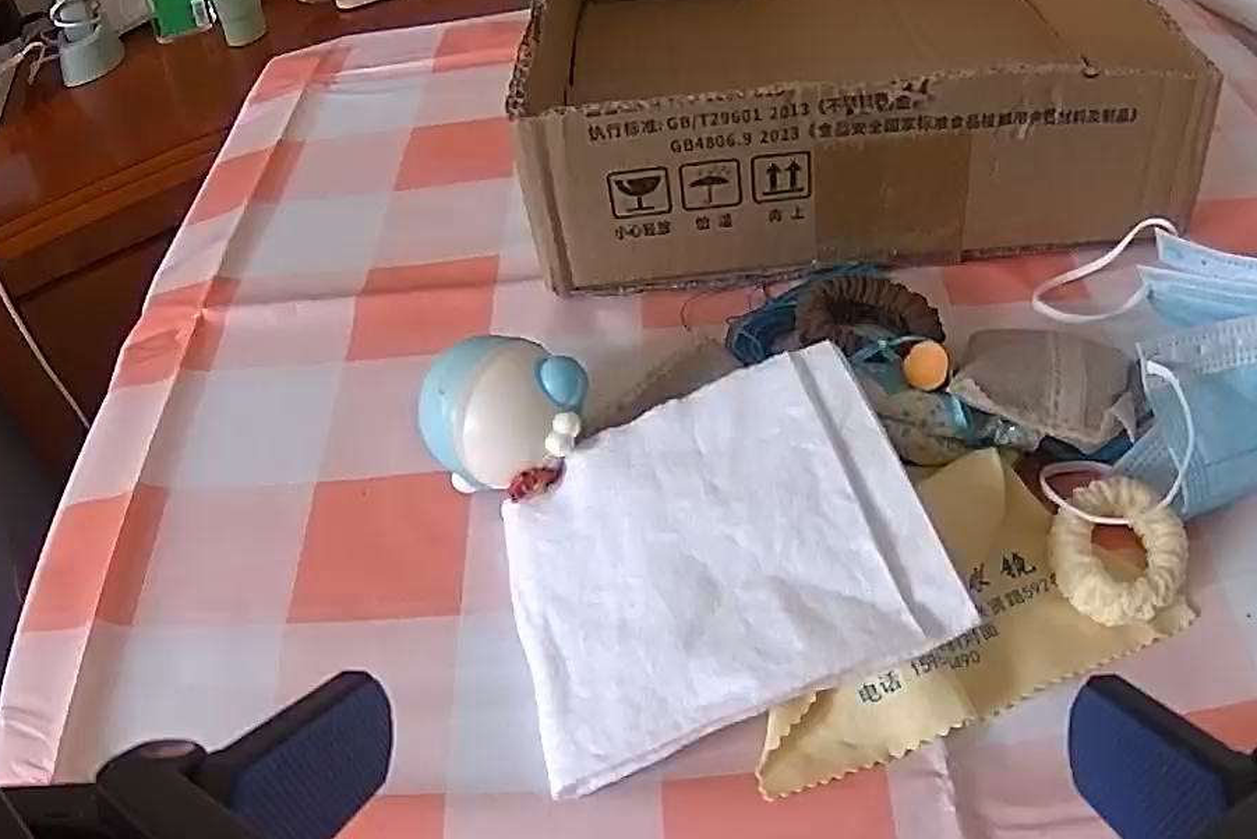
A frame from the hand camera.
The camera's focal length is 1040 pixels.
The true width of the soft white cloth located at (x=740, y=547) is 11.0 centimeters.
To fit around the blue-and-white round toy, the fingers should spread 4.9 centimeters.
